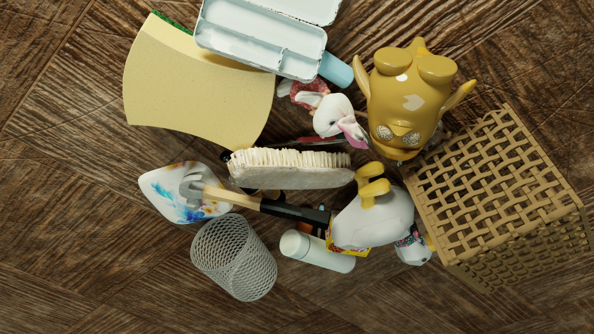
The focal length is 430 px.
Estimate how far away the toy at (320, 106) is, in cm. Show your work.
Edges: (291, 79), (364, 149)
Actual span across the line of sight ≈ 17.8 cm
Span in the image = √((364 − 291)² + (149 − 79)²) = 101 px
Distance = focal length × actual span / span in the image = 430 × 17.8 / 101 = 75.8 cm
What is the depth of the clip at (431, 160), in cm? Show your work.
Edges: (406, 185), (468, 159)
Actual span across the line of sight ≈ 14.5 cm
Span in the image = √((468 − 406)² + (185 − 159)²) = 67 px
Distance = focal length × actual span / span in the image = 430 × 14.5 / 67 = 93.1 cm
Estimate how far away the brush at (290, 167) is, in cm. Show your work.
Edges: (227, 167), (354, 172)
Actual span across the line of sight ≈ 25.4 cm
Span in the image = √((354 − 227)² + (172 − 167)²) = 127 px
Distance = focal length × actual span / span in the image = 430 × 25.4 / 127 = 86.0 cm
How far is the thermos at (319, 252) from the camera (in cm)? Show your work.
Edges: (280, 239), (355, 264)
Actual span across the line of sight ≈ 19.5 cm
Span in the image = √((355 − 280)² + (264 − 239)²) = 79 px
Distance = focal length × actual span / span in the image = 430 × 19.5 / 79 = 106.1 cm
